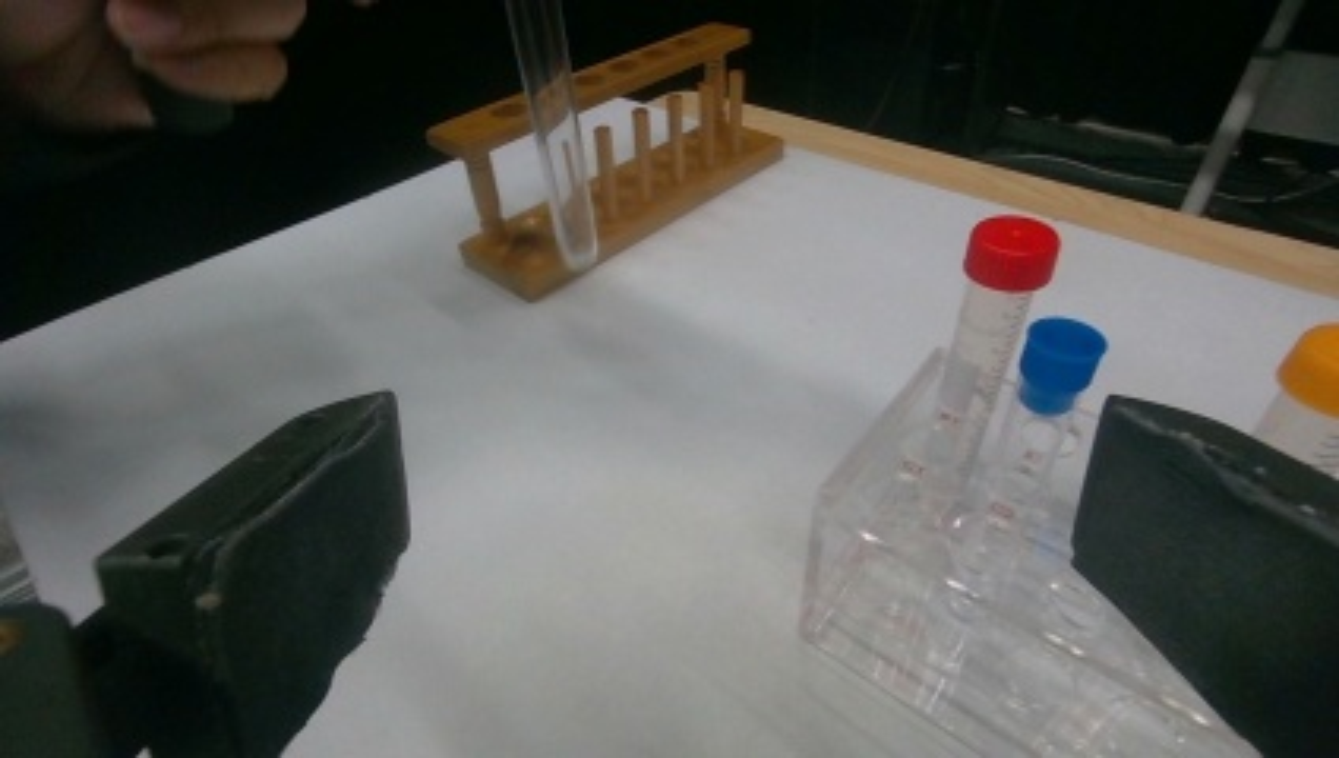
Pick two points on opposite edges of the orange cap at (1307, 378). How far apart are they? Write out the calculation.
Real span ≈ 1.6 cm
Edge pixels: (1307, 330), (1307, 405)
Span in the image = 405 - 330 = 75 px
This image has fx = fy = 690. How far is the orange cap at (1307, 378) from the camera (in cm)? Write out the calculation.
Depth = focal length * real span / span in the image = 690 * 1.6 / 75 = 14.7 cm
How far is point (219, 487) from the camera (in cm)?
6.3
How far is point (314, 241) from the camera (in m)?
0.460
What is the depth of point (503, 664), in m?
0.226
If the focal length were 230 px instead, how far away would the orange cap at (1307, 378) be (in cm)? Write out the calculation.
Depth = focal length * real span / span in the image = 230 * 1.6 / 75 = 4.9 cm
